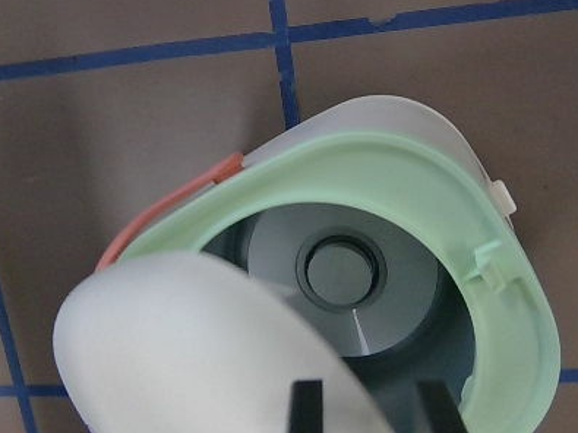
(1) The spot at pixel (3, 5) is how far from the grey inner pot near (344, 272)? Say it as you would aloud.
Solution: twenty-eight centimetres
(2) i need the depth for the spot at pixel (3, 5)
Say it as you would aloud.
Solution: forty-five centimetres
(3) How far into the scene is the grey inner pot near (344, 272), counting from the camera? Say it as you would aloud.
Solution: thirty-eight centimetres
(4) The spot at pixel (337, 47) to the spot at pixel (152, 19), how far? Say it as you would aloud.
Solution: twelve centimetres
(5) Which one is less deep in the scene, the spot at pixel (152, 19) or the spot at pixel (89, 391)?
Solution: the spot at pixel (89, 391)
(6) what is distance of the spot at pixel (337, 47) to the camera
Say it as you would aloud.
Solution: forty-one centimetres
